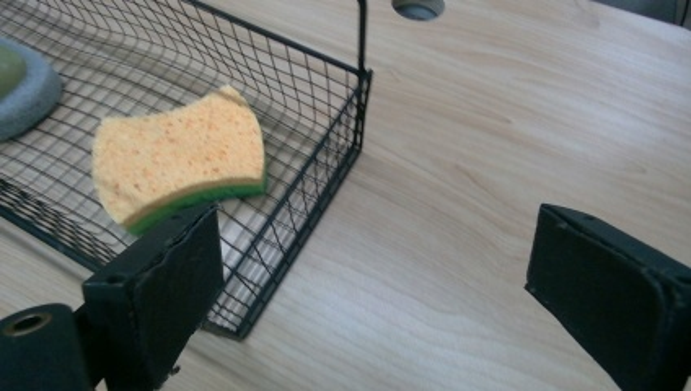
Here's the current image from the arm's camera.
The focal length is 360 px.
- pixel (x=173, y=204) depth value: 8 inches
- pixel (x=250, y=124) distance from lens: 9 inches
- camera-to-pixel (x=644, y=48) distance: 12 inches
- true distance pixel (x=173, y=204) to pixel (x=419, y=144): 7 inches
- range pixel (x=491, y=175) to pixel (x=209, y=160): 7 inches
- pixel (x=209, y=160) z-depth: 9 inches
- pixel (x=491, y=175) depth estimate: 10 inches
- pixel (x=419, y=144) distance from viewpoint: 10 inches
